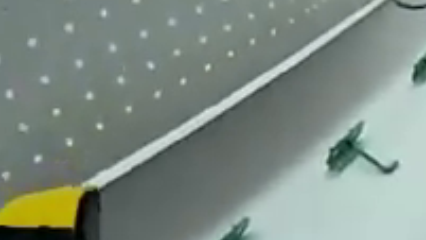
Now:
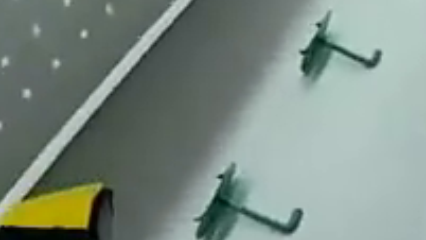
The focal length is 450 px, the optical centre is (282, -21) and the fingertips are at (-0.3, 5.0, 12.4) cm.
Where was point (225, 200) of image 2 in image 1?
out of view
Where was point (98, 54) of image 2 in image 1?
[140, 128]
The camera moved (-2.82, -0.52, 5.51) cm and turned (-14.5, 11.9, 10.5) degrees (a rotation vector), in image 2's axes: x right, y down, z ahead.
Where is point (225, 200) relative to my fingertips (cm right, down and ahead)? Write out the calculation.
In image 1: out of view, so can't triangulate
Estimated depth ≈ 20.2 cm
Right of the camera ≈ -2.8 cm
Down from the camera ≈ 10.9 cm
From the fingertips = (right, down, depth) − fingertips = (-2.8, 10.9, 20.2) − (-0.3, 5.0, 12.4) = (-2.5, 5.9, 7.8) cm
Between the fingers? no
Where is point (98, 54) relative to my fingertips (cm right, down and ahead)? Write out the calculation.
In image 1: (140, 128)
Lens distortion: too large to triangulate
Estimated depth ≈ 26.7 cm
Right of the camera ≈ -11.7 cm
Down from the camera ≈ 4.7 cm
From the fingertips = (right, down, depth) − fingertips = (-11.7, 4.7, 26.7) − (-0.3, 5.0, 12.4) = (-11.4, -0.3, 14.3) cm
Between the fingers? no
